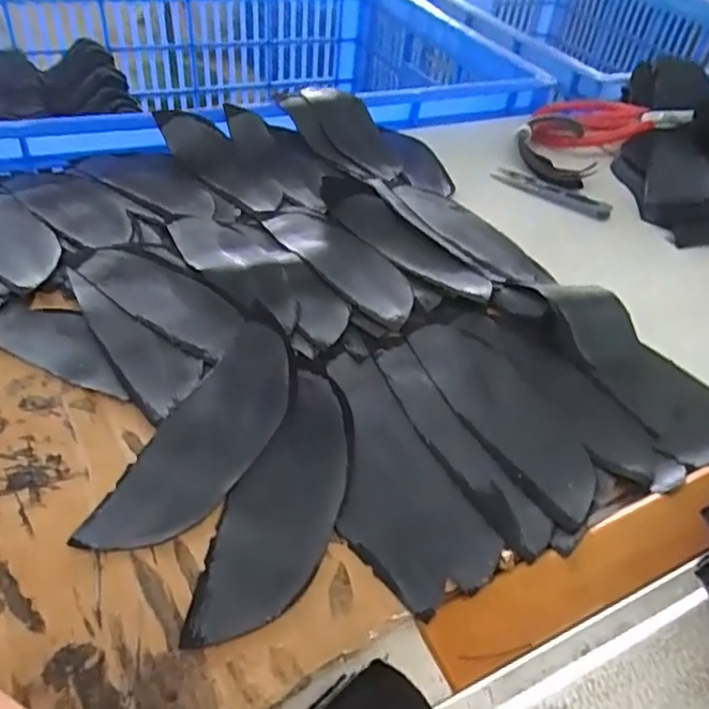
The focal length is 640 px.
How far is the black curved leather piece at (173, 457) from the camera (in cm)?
29.7
